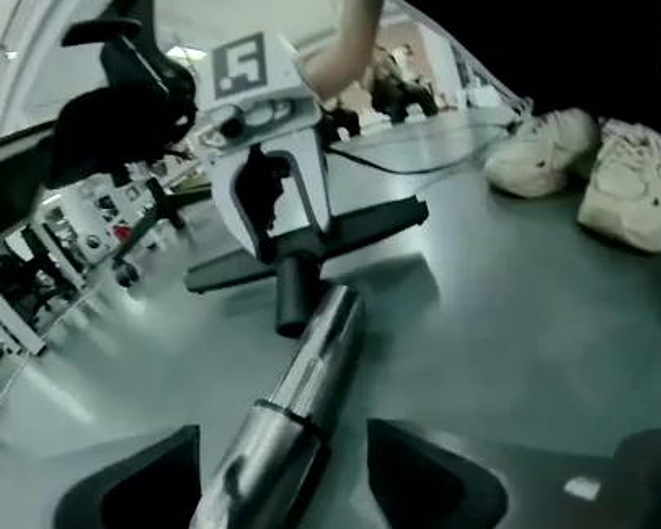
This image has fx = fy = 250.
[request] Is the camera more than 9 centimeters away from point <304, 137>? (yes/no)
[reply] yes
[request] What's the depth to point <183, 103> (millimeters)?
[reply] about 674 millimeters
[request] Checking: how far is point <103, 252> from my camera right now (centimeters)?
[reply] about 216.0 centimeters
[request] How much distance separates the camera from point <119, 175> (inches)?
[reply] about 24.8 inches
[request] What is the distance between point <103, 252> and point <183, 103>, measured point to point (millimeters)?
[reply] about 2630 millimeters
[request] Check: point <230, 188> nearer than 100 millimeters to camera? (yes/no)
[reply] no
